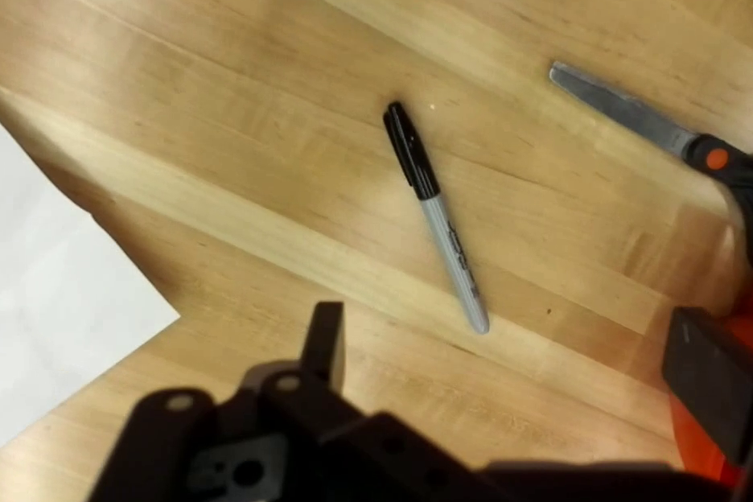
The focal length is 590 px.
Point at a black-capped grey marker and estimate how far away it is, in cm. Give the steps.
Location: (448, 228)
Endpoints: (390, 103), (484, 333)
Apparent size = sqrt((484 - 390)^2 + (333 - 103)^2) = 248 px
Physical size: about 13.8 cm
Depth = focal length * physical size / apparent size = 590 * 13.8 / 248 = 32.8 cm
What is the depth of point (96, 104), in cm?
29.1
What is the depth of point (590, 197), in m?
0.323
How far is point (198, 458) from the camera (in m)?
0.099
